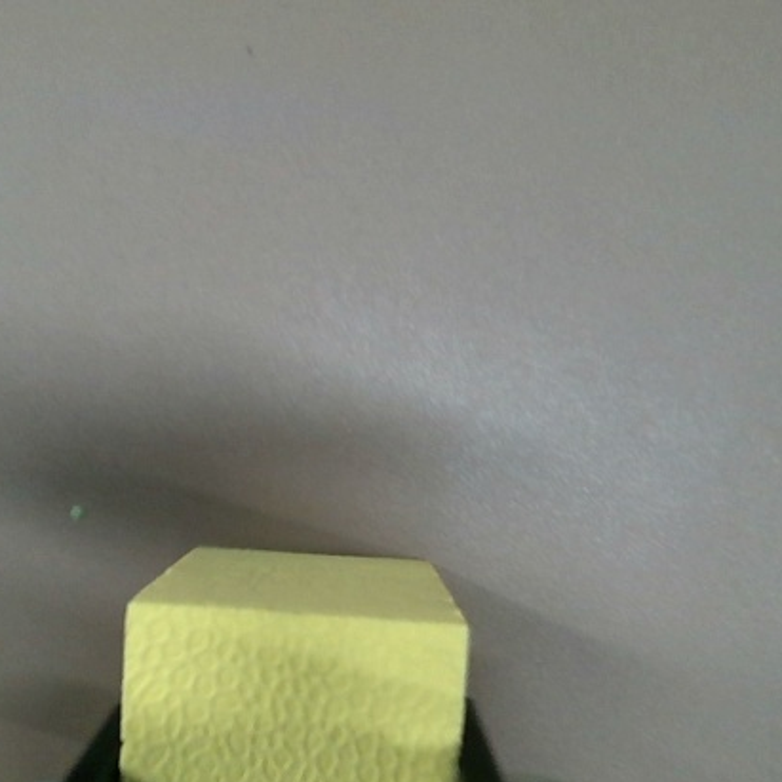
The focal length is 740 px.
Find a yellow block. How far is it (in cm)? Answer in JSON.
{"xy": [293, 684], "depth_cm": 12.2}
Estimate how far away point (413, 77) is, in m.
0.18
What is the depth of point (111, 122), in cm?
18.3
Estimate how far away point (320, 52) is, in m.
0.18
